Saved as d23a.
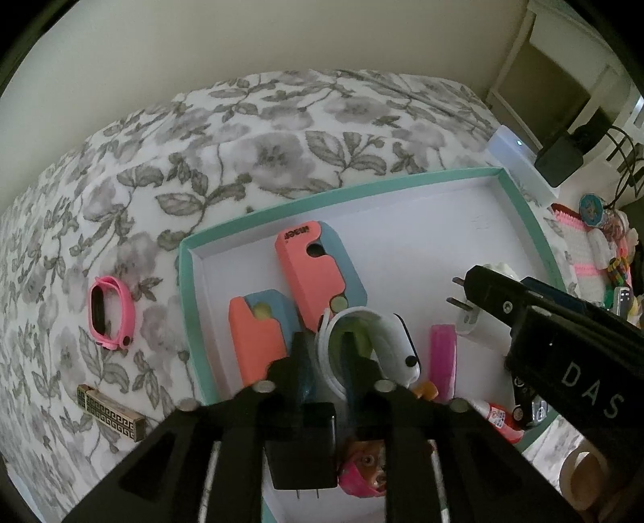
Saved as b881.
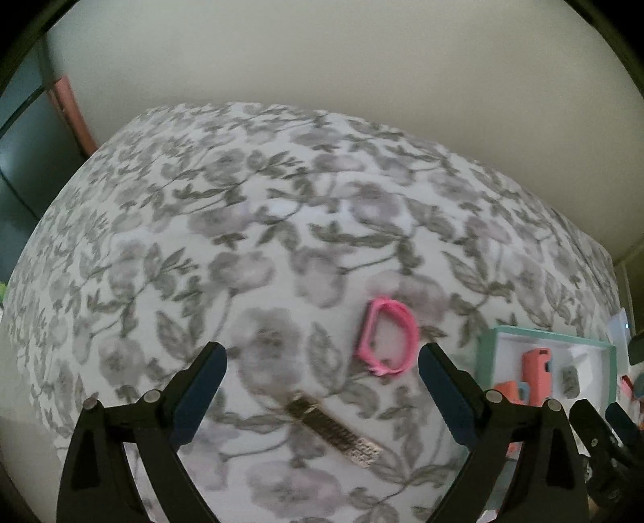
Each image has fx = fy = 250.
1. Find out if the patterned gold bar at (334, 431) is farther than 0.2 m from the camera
Nope
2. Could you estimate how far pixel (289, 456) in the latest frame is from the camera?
0.155 m
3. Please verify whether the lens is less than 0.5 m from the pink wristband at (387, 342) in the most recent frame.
Yep
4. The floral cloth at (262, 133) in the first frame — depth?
0.214 m
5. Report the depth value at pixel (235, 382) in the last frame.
0.181 m
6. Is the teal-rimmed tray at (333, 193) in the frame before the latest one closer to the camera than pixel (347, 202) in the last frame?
Yep
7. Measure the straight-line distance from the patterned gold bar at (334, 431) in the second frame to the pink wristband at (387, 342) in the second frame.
0.085 m
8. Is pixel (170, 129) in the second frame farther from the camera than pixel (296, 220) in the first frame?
Yep
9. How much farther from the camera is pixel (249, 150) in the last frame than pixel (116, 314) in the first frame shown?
0.159 m
